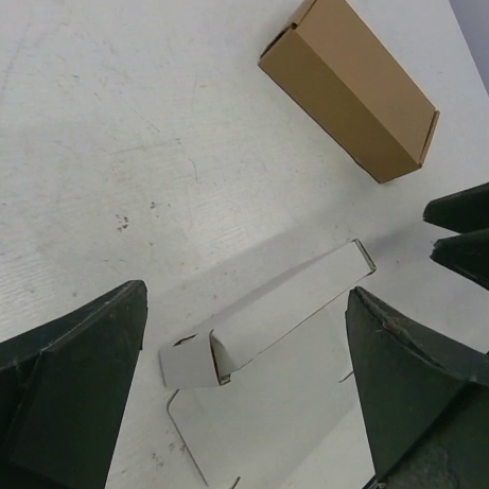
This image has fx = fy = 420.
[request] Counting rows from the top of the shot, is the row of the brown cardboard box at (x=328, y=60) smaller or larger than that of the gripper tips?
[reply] The row number is smaller for the brown cardboard box at (x=328, y=60).
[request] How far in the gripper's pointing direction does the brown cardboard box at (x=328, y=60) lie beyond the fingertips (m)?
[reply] Close to 0.271 m.
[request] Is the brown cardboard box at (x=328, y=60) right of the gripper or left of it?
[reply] That's right.
